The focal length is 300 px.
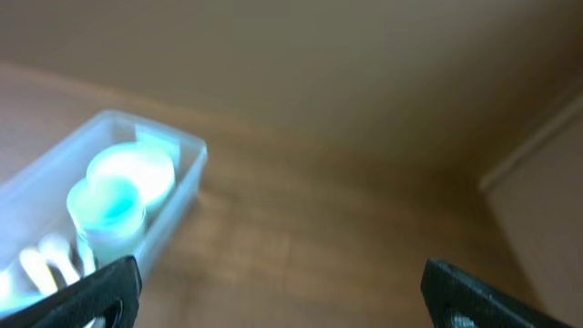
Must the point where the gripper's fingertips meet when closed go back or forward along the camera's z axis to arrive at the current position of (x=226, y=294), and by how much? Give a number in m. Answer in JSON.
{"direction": "forward", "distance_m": 0.319}

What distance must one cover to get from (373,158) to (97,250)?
590 millimetres

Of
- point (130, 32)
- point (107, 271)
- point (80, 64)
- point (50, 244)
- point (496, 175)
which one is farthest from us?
point (496, 175)

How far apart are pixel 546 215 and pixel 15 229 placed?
0.906 meters

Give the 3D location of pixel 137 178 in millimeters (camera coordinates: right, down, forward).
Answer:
(-232, 23, 451)

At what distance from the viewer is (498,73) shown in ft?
1.888

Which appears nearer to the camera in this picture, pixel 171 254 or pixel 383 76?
pixel 171 254

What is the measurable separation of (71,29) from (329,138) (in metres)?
0.592

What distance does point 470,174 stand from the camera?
75.6 centimetres

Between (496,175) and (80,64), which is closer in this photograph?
(80,64)

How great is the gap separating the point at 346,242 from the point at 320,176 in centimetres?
16.1

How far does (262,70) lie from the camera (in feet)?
2.019

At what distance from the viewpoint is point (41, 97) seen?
60.1cm

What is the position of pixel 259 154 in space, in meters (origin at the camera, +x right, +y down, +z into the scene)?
(-0.064, -0.018, 0.637)

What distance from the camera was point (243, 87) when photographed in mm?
646

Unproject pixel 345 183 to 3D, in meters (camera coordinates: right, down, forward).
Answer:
(0.123, 0.045, 0.638)

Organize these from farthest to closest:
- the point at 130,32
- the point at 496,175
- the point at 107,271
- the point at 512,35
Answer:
the point at 496,175
the point at 130,32
the point at 512,35
the point at 107,271

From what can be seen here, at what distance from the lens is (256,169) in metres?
0.603

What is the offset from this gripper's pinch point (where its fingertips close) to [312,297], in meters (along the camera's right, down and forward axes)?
(0.036, 0.167, 0.347)

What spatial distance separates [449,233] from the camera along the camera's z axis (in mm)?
607

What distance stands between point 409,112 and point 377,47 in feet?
0.561

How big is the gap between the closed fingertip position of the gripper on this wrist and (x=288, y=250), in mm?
409

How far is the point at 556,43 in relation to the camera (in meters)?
0.530

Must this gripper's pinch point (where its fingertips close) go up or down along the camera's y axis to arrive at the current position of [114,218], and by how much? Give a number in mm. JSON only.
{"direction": "down", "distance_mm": 38}

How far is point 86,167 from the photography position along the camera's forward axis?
0.459 meters

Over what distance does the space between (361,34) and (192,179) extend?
1.309 feet

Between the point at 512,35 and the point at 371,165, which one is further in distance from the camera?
the point at 371,165
